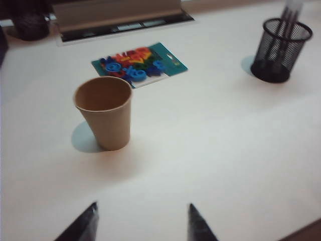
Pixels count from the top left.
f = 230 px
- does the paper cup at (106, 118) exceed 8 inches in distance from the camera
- yes
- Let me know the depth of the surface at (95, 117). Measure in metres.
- approximately 0.29 metres
